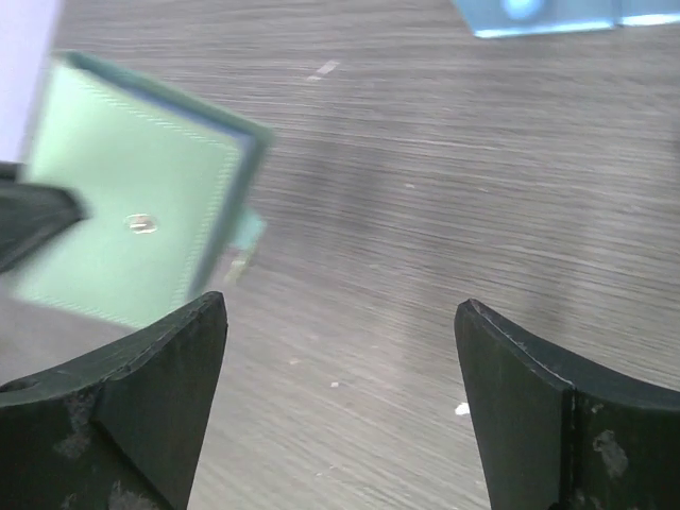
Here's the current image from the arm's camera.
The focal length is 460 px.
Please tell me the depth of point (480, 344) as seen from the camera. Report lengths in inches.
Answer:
4.8 inches
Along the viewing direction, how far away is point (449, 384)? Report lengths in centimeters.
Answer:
25.0 centimeters
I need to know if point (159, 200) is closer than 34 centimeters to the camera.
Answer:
yep
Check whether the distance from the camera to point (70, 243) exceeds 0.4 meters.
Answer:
nope
